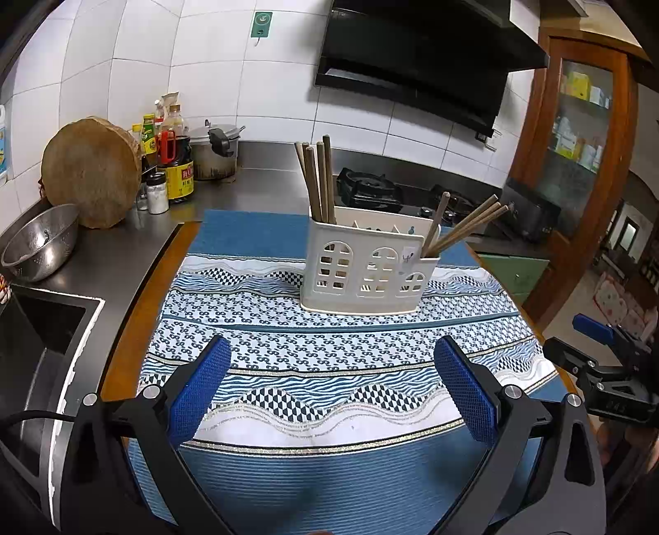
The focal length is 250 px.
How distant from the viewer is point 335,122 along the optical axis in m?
0.947

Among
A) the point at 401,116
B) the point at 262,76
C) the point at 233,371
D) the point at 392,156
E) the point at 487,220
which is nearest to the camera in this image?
the point at 233,371

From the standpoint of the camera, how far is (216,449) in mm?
189

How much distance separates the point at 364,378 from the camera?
11.64 inches

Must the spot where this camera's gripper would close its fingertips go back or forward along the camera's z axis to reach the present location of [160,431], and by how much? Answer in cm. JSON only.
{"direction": "back", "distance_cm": 8.3}

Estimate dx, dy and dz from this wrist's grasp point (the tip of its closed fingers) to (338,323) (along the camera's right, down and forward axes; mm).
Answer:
(10, 47, 229)

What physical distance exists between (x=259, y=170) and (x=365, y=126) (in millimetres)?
492

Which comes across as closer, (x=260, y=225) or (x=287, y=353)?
(x=287, y=353)

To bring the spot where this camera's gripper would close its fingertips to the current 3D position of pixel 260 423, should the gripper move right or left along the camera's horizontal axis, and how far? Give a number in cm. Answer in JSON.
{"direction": "left", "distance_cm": 7.6}

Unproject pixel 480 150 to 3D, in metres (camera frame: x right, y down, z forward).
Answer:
(0.796, -0.623, 1.095)

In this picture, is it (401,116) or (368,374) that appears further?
(401,116)

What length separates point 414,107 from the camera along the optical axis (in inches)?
34.94

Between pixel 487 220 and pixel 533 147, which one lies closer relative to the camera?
pixel 487 220

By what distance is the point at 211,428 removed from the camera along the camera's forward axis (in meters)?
0.206

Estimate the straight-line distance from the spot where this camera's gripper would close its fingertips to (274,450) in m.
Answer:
0.180

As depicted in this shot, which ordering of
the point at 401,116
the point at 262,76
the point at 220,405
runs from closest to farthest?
the point at 220,405 → the point at 262,76 → the point at 401,116

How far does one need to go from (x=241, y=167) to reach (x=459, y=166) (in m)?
1.073

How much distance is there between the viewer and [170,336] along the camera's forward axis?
11.00 inches

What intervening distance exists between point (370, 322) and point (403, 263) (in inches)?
4.01

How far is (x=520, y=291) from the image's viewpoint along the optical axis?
1.005 metres

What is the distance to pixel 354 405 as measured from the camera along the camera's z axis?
263mm

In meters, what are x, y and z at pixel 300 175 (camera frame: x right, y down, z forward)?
(-0.130, -0.365, 0.979)

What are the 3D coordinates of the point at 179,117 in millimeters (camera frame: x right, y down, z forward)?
(-434, -422, 533)

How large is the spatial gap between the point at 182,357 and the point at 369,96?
1.096 m

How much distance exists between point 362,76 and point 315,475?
1.149 metres

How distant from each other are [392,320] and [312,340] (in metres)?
0.130

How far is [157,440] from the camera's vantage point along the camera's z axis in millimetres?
44
